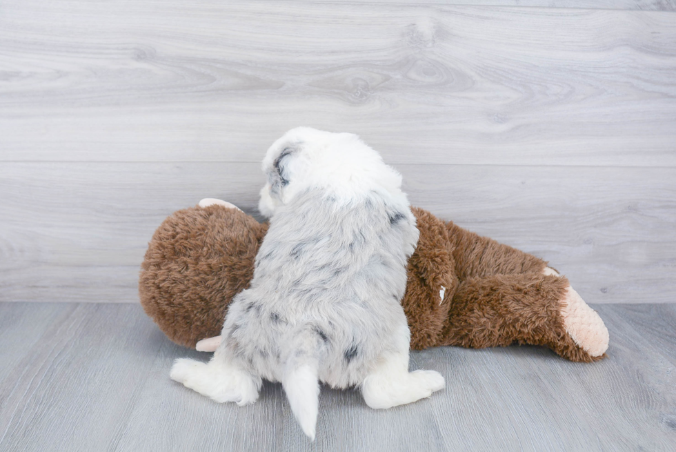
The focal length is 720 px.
farther object (the brown stuffed animal | the point at (557, 235)):
The point at (557, 235).
farther object (the point at (96, 229) | the point at (335, 192)):
The point at (96, 229).
distance camera to the white and gray puppy at pixel (323, 285):
660 mm.
depth reading for the point at (651, 379):
746 mm.
est. distance the white and gray puppy at pixel (323, 285) to the brown stuffed animal at pixel (432, 299):
159 mm.
